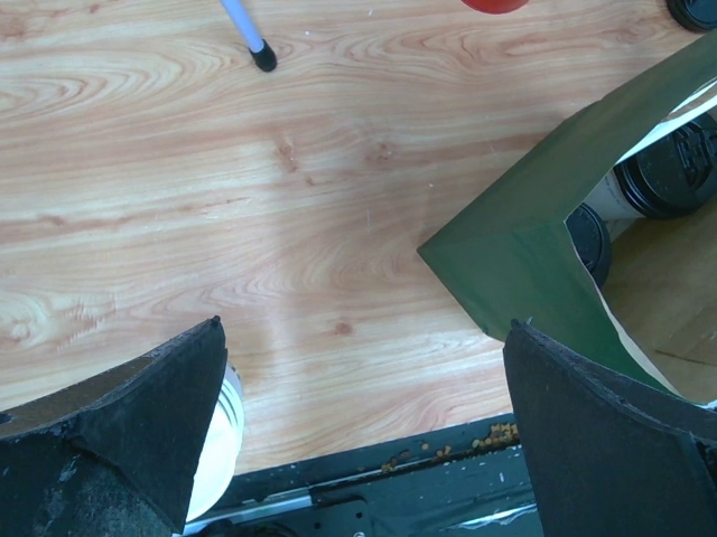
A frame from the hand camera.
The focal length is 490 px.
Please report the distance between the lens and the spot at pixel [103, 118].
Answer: approximately 43.3 cm
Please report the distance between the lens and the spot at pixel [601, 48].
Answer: approximately 49.3 cm
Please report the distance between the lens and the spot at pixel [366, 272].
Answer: approximately 46.3 cm
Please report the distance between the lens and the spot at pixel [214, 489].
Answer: approximately 28.1 cm
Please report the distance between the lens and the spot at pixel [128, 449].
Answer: approximately 8.8 cm
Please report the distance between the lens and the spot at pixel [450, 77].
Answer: approximately 47.3 cm
